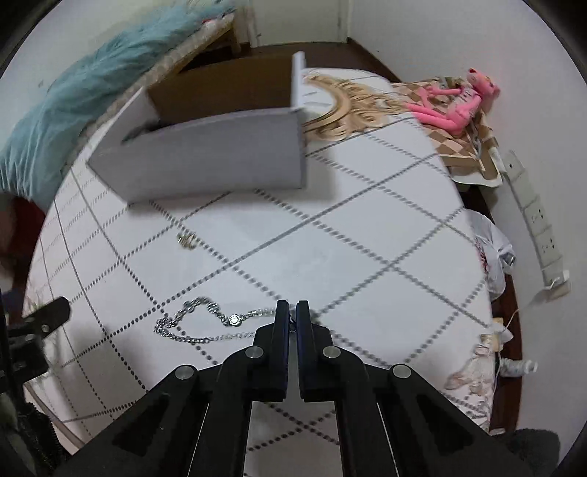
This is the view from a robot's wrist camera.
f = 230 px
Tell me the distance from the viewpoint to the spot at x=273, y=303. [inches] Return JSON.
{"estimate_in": 5.4}

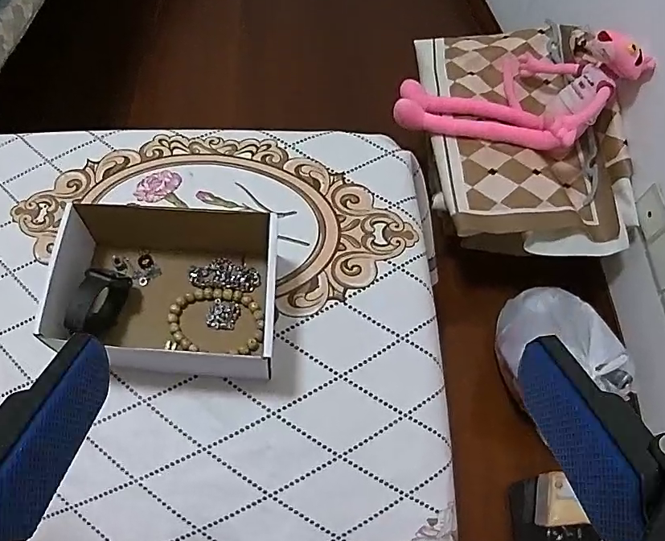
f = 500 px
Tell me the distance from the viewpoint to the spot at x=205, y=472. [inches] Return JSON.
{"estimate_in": 14.3}

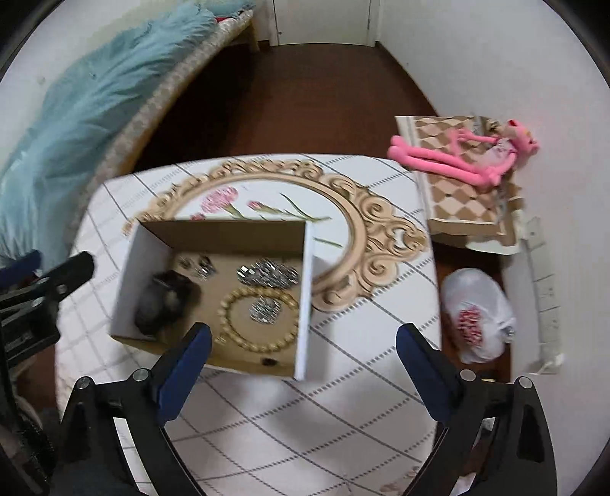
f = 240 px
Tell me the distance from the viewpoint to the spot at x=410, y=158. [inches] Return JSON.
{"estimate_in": 22.3}

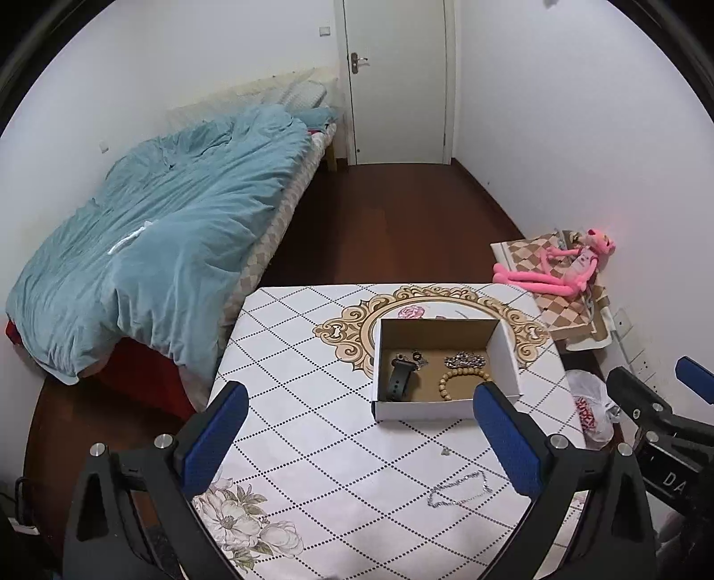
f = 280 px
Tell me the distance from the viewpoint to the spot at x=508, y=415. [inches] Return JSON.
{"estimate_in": 3.2}

